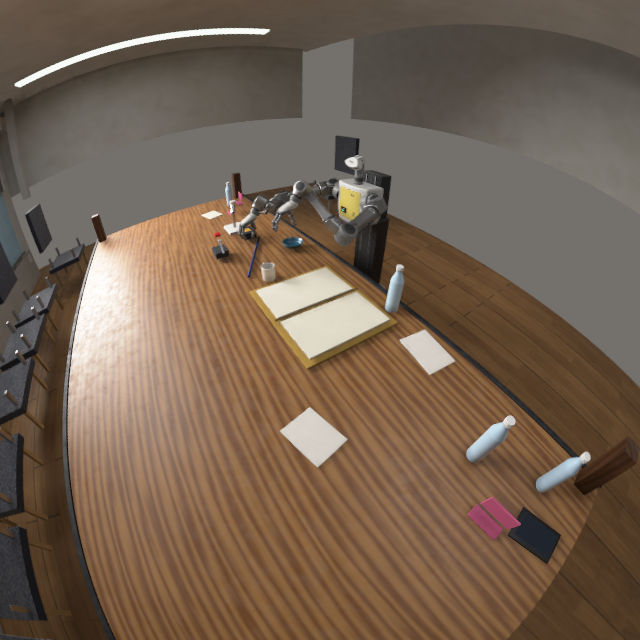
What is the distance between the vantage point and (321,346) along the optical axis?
1137 mm

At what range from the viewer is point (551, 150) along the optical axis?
265.0 cm

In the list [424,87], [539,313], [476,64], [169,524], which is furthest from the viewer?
[424,87]

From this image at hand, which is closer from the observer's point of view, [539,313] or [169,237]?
[169,237]

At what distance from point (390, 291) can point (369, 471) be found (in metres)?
0.81

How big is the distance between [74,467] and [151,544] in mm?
455

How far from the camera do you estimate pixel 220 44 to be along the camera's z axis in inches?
110.23

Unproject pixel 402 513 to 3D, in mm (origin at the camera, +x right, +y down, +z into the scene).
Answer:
(244, 573, 659)

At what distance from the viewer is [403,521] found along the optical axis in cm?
63.9

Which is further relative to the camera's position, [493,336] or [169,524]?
[493,336]

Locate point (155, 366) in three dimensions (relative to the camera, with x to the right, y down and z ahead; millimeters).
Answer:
(-716, 202, 1052)

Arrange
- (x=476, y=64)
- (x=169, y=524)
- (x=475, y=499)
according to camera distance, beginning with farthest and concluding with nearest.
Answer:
(x=476, y=64), (x=475, y=499), (x=169, y=524)

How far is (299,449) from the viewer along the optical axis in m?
0.82

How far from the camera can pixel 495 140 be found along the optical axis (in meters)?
3.40

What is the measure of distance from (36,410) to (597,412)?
5.08 metres

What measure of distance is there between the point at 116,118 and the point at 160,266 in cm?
385.5

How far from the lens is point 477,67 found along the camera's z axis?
282.9cm

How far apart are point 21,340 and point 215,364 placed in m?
2.16

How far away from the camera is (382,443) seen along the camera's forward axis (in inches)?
33.14

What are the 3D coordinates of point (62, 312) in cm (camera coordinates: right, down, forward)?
(-327.1, -9.5, 245.5)

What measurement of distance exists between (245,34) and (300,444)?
518.6 centimetres

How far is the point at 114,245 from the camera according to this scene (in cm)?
202.8

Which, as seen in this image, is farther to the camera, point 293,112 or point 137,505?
point 293,112
